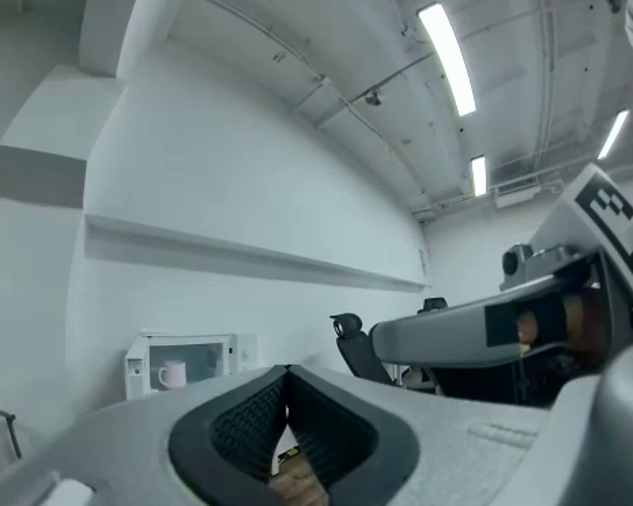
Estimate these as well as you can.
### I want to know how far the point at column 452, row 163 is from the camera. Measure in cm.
323.3 cm.

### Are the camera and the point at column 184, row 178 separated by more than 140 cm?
No.

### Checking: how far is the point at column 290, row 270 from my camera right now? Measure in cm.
154.2 cm.

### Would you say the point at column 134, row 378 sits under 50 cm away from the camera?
Yes.

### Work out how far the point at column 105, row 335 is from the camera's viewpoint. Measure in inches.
23.3 in.

